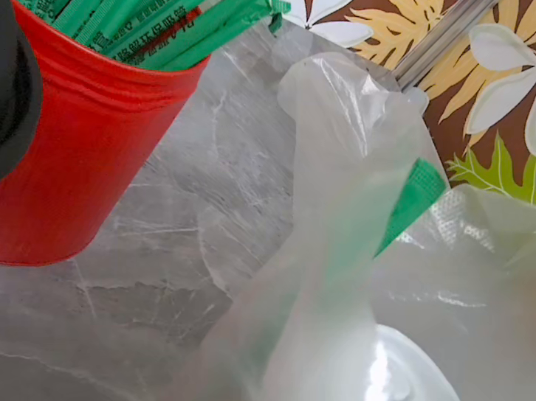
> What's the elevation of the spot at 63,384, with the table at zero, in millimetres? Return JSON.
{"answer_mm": 0}
